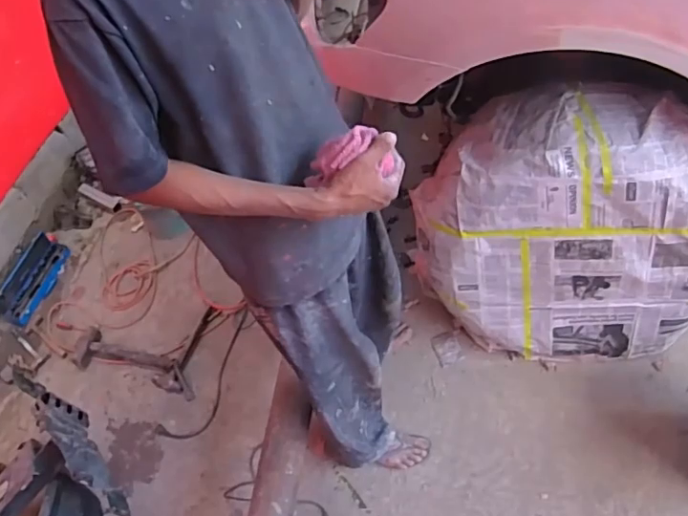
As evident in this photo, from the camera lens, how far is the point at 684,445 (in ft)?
4.463

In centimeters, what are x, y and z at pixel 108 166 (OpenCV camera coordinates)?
(-30.0, -12.1, 70.0)

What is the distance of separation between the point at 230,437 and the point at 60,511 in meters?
0.599

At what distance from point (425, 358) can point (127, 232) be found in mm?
1456

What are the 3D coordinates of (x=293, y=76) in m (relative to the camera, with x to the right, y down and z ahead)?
(-0.070, -0.258, 0.800)

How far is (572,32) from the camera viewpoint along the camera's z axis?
908mm

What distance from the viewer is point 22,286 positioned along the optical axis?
2.373 meters

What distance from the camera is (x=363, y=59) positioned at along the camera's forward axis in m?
1.155

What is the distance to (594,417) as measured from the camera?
152.0cm

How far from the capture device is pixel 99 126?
652 millimetres

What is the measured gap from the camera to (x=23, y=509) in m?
1.545

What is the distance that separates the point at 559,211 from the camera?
3.917 ft

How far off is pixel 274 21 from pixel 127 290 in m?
1.770

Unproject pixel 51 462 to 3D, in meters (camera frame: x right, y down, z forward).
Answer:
(-0.858, 0.596, 1.487)

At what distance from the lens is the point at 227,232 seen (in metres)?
0.908
